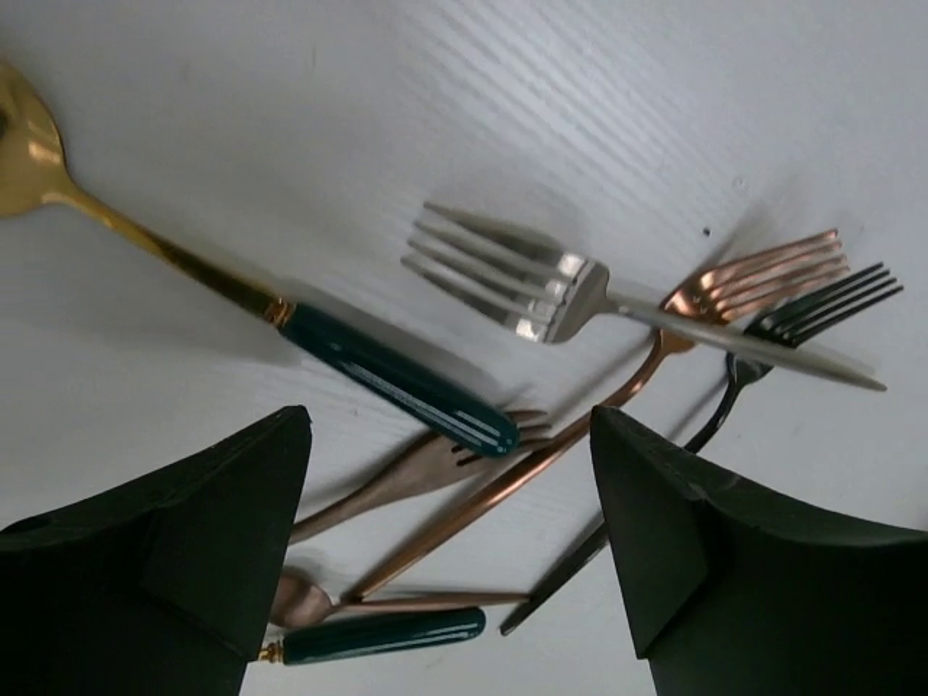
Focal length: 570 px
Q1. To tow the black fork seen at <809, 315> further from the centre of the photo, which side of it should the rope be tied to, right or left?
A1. right

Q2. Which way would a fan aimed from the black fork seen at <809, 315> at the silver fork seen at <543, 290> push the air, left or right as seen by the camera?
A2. left

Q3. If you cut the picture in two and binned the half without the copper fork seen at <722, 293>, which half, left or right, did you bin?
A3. left

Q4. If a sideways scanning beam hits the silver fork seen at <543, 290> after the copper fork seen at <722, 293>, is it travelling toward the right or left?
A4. left

